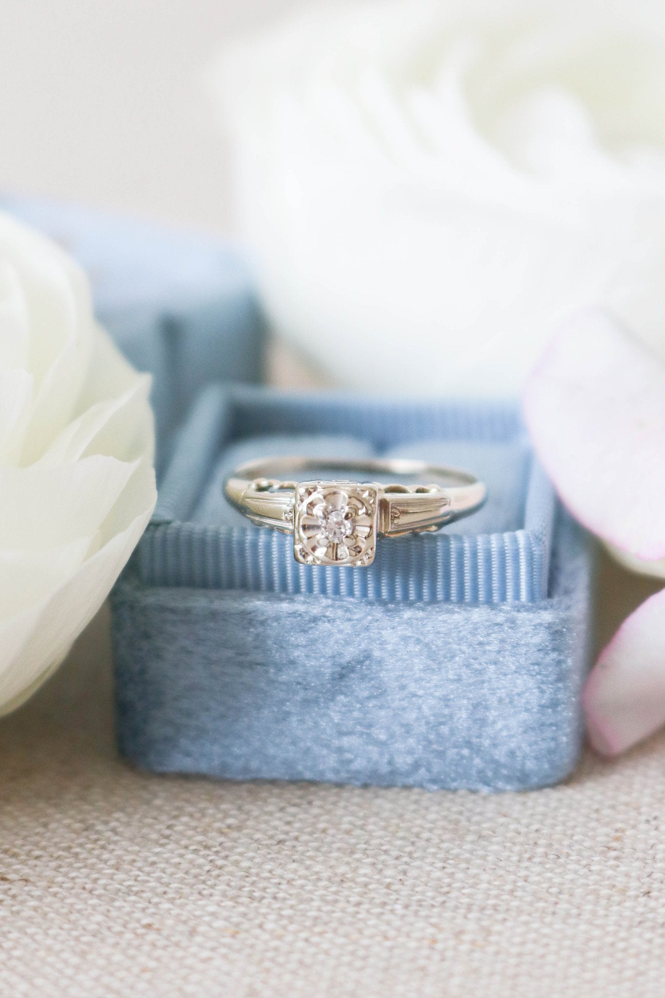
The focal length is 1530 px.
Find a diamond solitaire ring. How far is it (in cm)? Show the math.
Location: (350, 503)
Edge pixels: (232, 503), (484, 501)
Apparent size = √((484 - 232)² + (503 - 501)²) = 252 px
Real size ≈ 2.0 cm
Depth = focal length × real size / apparent size = 1530 × 2.0 / 252 = 12.1 cm
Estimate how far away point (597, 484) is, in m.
0.128
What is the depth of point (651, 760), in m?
0.131
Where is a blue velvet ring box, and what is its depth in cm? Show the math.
Location: (356, 635)
Edge pixels: (113, 603), (587, 623)
Apparent size = √((587 - 113)² + (623 - 603)²) = 474 px
Real size ≈ 3.9 cm
Depth = focal length × real size / apparent size = 1530 × 3.9 / 474 = 12.6 cm
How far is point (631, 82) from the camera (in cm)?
16.6
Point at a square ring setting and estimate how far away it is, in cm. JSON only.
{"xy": [335, 523], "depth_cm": 12.0}
